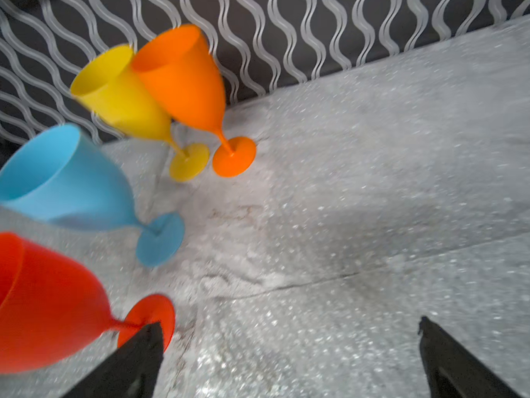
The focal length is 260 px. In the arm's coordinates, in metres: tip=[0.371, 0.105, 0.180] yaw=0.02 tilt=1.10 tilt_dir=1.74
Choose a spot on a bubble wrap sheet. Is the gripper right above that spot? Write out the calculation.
Bubble wrap sheet: at (458, 182)
Spot straight below the gripper: (350, 372)
Offset right in the picture ~ 0.138 m
Offset up in the picture ~ 0.166 m
Picture right, in the arm's axes = (cos(yaw), sin(yaw)) = (cos(0.02), sin(0.02)) = (1.000, 0.020)
Picture up, in the arm's axes = (-sin(yaw), cos(yaw)) = (-0.020, 1.000)
Move = offset right * picture right + offset up * picture up = 0.138 * (1.000, 0.020) + 0.166 * (-0.020, 1.000) = (0.135, 0.169) m
Goal = tip + move = (0.371, 0.105) + (0.135, 0.169) = (0.506, 0.274) m
Distance to move = sqrt(0.135**2 + 0.169**2) = 0.216 m
Lined up (within 0.02 m)? 0.216 >= 0.02, so no
